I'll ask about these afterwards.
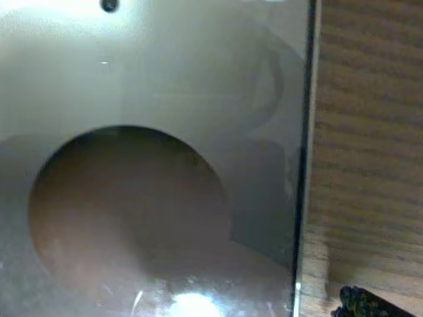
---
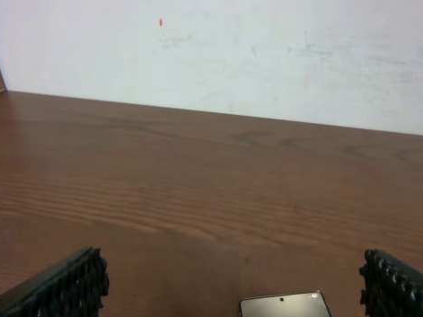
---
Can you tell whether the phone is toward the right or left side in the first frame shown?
left
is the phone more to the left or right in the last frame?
right
